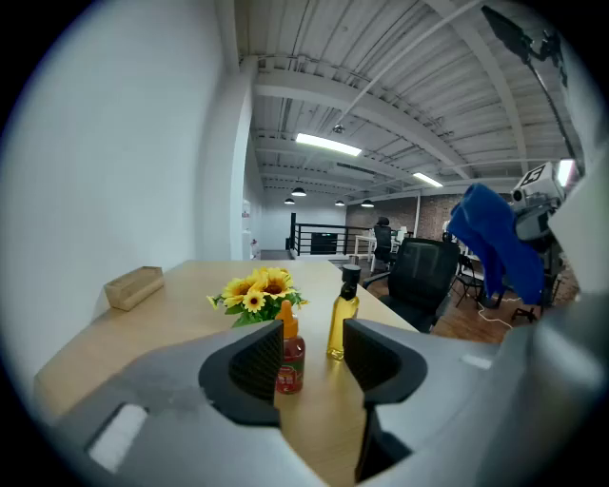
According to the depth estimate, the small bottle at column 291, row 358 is 15.9 cm from the camera.
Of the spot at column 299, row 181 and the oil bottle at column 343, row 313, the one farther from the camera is the spot at column 299, row 181.
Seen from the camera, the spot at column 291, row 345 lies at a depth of 16.2 cm.
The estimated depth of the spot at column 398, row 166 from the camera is 355.5 cm.
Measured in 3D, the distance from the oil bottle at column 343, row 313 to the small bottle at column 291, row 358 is 11.6 cm.
